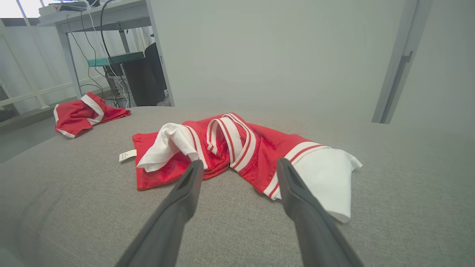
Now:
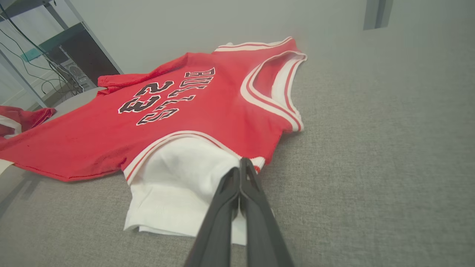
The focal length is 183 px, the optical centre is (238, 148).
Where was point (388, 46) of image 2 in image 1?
[392, 137]
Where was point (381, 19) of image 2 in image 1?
[385, 118]
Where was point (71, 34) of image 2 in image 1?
[132, 58]
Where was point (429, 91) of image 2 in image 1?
[416, 166]
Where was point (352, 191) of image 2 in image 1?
[372, 203]
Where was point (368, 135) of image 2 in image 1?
[380, 179]
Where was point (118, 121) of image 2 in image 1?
hidden
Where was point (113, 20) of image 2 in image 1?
[185, 63]
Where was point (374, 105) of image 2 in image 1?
[384, 166]
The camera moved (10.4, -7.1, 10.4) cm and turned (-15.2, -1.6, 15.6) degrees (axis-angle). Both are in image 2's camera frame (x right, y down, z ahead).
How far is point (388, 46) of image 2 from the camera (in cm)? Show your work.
In image 1: (392, 137)
Lens distortion: too large to triangulate
Depth ≈ 23.4 cm
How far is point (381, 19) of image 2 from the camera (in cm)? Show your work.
In image 1: (385, 118)
Lens distortion: too large to triangulate
Depth ≈ 49.8 cm
